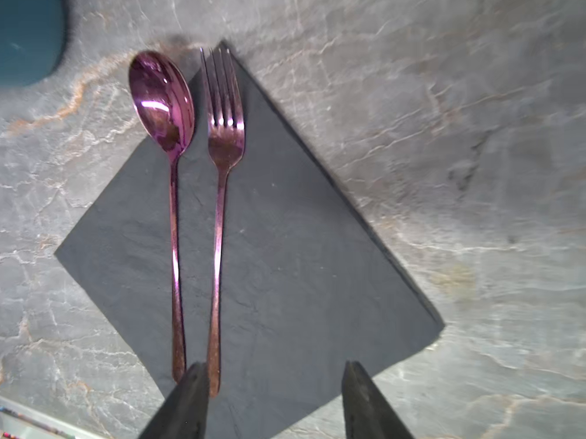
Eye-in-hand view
Operator: Which way — left or right — should the gripper slide to avoid the fork at x=225, y=131?
Robot: right
Operator: Is the spoon at x=161, y=99 offset to the right relative to the end effector?
Robot: No.
Operator: Does a forward translation of 5 cm carry the gripper's fingertips past the point level with the spoon at x=161, y=99?
Robot: No.
Operator: Should the gripper move up or down in the image if it needs to get closer to the spoon at x=161, y=99?
Robot: up
